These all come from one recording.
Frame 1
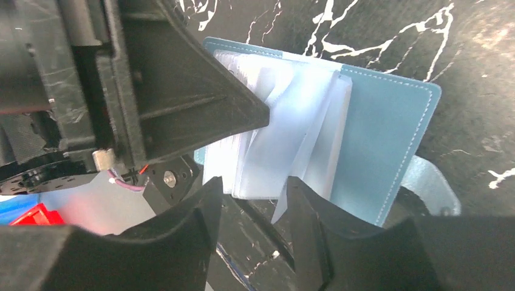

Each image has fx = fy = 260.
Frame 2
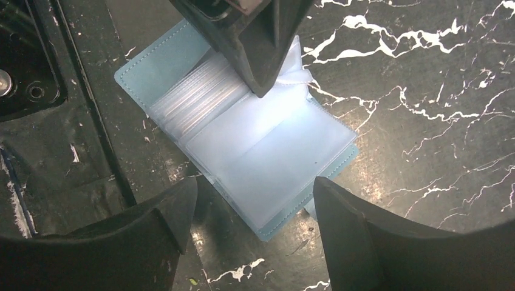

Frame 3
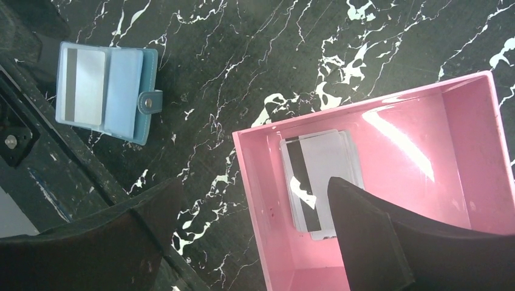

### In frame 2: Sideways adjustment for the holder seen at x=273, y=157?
right by 1.9 centimeters

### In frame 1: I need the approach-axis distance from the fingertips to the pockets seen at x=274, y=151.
around 2.9 centimeters

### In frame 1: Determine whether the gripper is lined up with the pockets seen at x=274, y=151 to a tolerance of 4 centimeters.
yes

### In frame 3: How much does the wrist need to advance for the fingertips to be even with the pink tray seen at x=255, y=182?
around 3.2 centimeters

